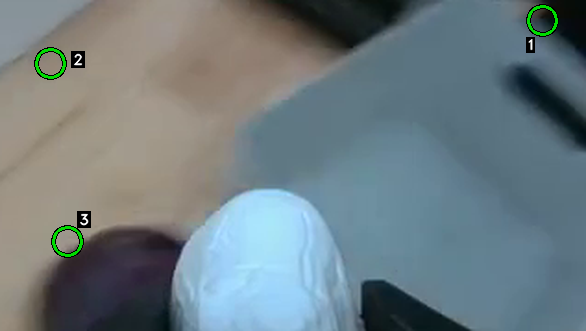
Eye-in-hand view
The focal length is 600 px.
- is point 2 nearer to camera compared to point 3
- no
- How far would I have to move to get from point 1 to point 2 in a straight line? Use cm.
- Roughly 25.1 centimetres.
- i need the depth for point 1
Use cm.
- I'd estimate 33.6 centimetres.
